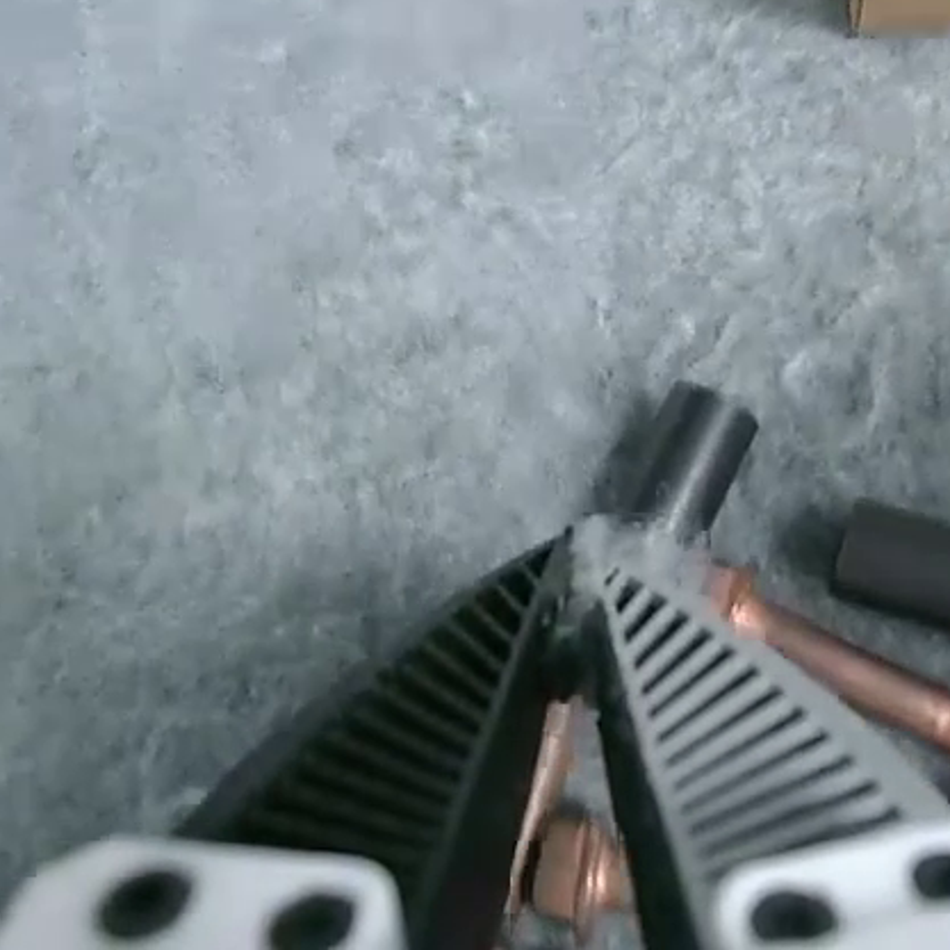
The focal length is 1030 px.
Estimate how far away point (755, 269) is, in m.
0.209
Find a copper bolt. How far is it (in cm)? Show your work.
Location: (582, 871)
Edges: (540, 839), (611, 910)
Apparent size = √((611 − 540)² + (910 − 839)²) = 100 px
Physical size ≈ 1.5 cm
Depth = focal length × physical size / apparent size = 1030 × 1.5 / 100 = 15.4 cm
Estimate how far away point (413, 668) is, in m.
0.104
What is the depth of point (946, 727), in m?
0.163
